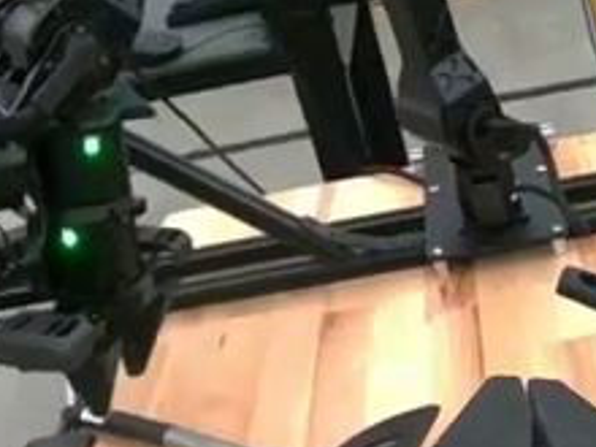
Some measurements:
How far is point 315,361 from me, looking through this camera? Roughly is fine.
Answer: about 73 cm
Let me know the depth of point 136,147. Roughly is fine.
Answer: about 76 cm
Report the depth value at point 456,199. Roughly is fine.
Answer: about 82 cm
